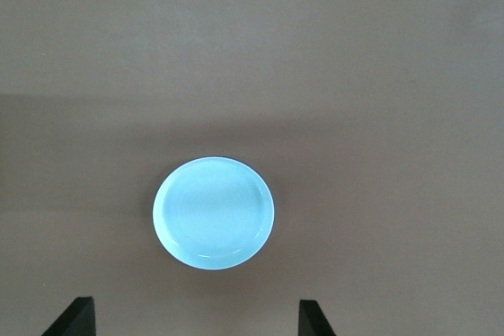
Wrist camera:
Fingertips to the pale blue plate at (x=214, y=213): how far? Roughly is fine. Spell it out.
three hundred seventy-eight millimetres
